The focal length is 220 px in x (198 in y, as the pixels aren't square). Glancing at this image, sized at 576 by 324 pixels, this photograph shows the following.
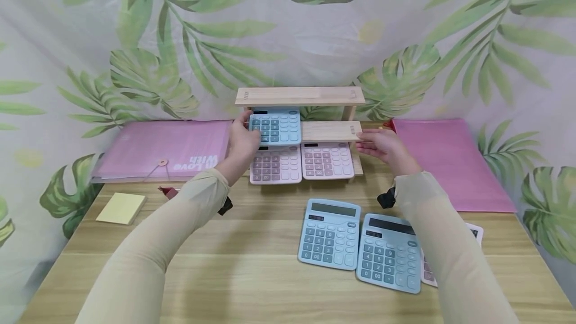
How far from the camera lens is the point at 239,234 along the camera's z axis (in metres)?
0.48

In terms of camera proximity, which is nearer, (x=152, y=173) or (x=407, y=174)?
(x=407, y=174)

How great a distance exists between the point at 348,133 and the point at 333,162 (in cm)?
8.4

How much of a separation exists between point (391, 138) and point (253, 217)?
14.01 inches

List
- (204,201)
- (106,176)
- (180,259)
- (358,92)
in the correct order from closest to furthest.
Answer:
(204,201) → (180,259) → (358,92) → (106,176)

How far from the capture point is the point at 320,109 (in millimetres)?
659

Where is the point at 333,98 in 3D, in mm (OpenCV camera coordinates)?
(82, -166, 510)

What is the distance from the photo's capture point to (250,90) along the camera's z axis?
0.52 meters

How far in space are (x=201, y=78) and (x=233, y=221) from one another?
38.4 cm

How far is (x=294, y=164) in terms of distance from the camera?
0.51 meters

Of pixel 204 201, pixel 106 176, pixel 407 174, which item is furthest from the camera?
pixel 106 176

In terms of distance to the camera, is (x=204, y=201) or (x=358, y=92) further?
(x=358, y=92)

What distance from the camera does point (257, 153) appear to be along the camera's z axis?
1.723 ft

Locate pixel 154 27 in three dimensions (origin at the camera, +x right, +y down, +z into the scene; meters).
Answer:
(-0.271, -0.283, 0.410)

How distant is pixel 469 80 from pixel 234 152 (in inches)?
24.38

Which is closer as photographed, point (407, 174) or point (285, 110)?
point (407, 174)

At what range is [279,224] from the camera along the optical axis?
19.27 inches

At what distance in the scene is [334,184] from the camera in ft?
1.83

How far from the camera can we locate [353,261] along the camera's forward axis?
1.433 ft

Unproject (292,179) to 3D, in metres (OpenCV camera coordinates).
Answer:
(-0.013, 0.044, 0.496)

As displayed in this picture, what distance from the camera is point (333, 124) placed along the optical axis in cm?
53.6

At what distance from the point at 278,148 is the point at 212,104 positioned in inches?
9.96

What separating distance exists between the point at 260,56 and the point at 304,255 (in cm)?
49.7
